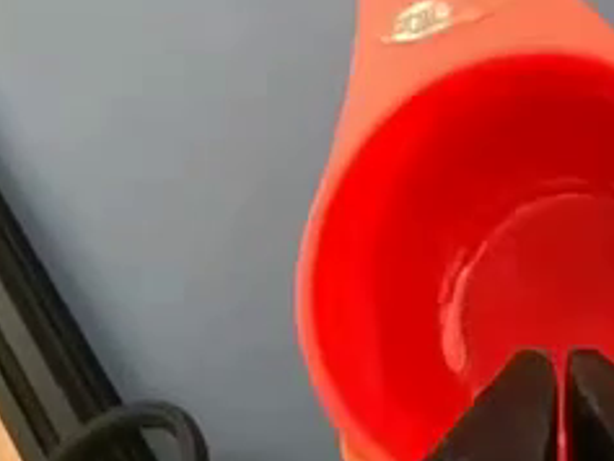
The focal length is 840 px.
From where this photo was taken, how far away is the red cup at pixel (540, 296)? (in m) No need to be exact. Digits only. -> 0.15
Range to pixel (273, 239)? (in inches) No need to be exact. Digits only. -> 9
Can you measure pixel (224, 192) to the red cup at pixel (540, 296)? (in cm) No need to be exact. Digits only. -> 10
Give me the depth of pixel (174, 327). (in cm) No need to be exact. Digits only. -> 23
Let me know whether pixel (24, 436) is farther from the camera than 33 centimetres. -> no
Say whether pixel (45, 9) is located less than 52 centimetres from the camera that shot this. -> yes
